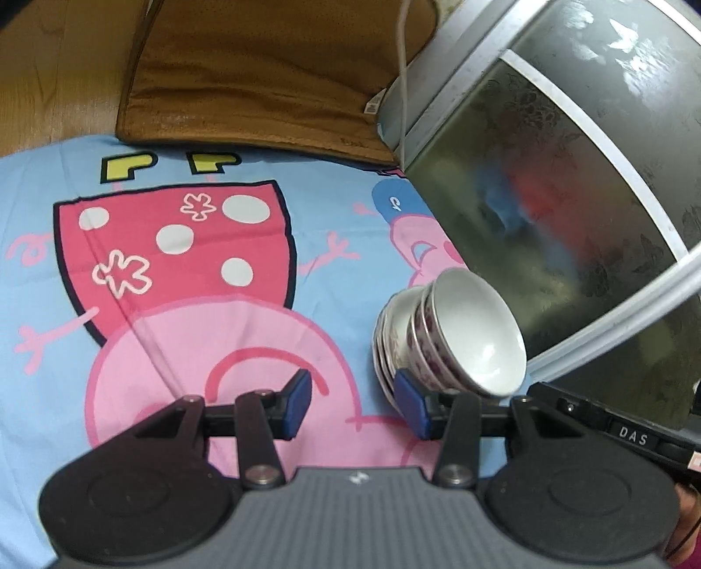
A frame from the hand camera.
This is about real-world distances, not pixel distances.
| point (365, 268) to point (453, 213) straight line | 12.5 in. |
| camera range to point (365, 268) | 11.2 in. |
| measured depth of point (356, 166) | 14.6 in. |
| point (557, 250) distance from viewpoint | 16.1 in. |
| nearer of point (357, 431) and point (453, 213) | Point (357, 431). |
